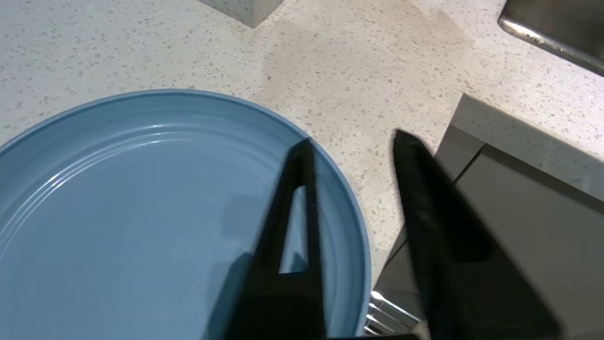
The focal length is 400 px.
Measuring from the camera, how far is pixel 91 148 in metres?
0.238

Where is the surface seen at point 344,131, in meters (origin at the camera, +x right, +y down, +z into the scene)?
(0.030, -0.028, 0.280)

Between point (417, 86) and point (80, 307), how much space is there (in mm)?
262

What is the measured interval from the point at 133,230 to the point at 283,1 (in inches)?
9.00

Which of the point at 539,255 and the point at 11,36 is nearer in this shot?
the point at 11,36

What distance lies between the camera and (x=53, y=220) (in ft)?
0.728

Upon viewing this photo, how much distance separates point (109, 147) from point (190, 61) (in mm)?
94

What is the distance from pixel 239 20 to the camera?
0.327 meters

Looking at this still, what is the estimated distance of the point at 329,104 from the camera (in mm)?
292

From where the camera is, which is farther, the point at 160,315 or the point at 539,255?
the point at 539,255

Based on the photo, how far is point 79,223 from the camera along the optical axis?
0.223 metres

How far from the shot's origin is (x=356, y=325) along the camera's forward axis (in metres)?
0.189

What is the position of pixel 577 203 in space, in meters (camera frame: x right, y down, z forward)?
(0.250, 0.031, 0.342)

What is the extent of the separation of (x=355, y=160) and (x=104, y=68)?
0.186 m

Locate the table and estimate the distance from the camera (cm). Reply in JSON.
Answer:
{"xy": [368, 67], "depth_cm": 31.4}

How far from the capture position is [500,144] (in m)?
0.326

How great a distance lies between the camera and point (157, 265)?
21.8 cm
